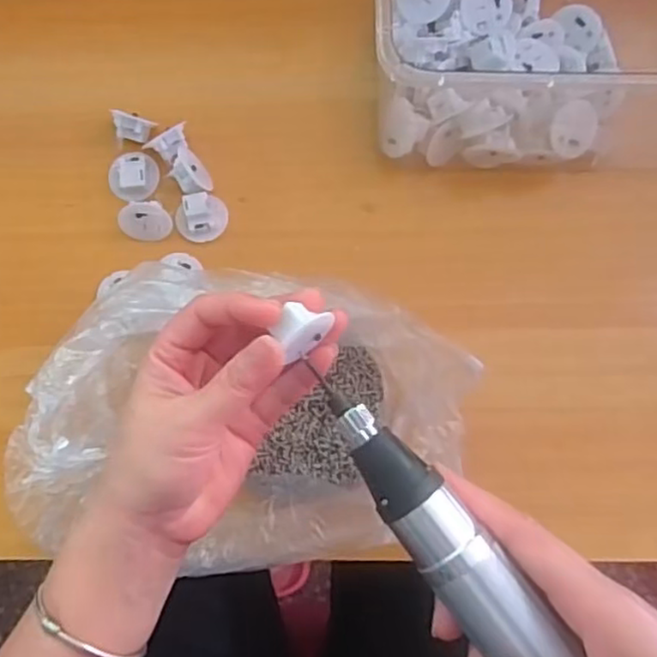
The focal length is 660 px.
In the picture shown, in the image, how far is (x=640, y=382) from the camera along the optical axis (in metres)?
0.437

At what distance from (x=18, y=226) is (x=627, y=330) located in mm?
392

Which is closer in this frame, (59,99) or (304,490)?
(304,490)

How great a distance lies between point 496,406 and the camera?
0.416 m

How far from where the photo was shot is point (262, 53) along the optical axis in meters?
0.448

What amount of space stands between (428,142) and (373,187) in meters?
0.045

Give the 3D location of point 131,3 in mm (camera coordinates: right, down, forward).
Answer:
(-146, -240, 453)

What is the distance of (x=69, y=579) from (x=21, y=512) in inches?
3.10

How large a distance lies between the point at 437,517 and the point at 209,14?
372mm

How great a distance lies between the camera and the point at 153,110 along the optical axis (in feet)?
1.416

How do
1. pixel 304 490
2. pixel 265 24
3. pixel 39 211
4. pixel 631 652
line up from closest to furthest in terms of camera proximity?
pixel 631 652
pixel 304 490
pixel 39 211
pixel 265 24

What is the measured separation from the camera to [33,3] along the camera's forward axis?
439mm

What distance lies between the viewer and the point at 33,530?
349 mm

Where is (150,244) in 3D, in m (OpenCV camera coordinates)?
(-0.115, -0.054, 0.404)

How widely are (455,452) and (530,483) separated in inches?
2.63

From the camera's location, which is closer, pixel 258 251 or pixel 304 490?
pixel 304 490

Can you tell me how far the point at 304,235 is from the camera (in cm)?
42.0

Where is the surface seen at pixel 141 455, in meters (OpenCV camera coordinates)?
(-0.082, 0.053, 0.280)

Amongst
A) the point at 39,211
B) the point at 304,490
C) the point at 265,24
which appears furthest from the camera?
the point at 265,24

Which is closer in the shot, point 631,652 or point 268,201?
point 631,652

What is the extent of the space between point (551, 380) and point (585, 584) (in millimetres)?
168

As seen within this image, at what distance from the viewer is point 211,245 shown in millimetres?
409

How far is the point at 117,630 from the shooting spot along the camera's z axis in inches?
11.56
